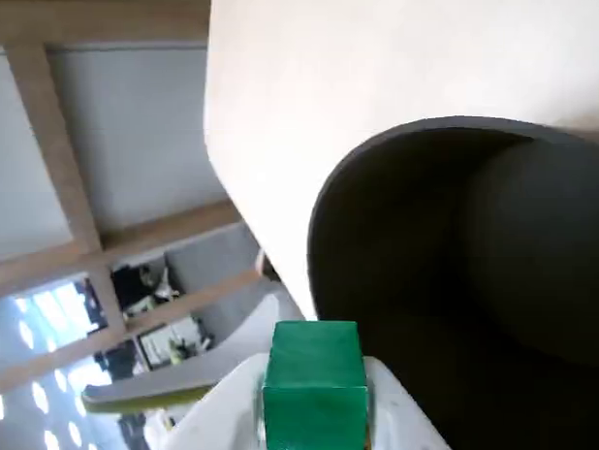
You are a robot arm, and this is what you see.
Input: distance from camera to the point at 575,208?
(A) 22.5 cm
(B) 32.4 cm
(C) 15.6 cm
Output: C
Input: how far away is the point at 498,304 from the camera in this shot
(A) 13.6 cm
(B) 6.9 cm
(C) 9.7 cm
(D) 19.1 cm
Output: D
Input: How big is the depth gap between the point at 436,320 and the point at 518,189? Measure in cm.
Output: 2.8 cm
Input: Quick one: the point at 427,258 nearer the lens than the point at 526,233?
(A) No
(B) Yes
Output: A
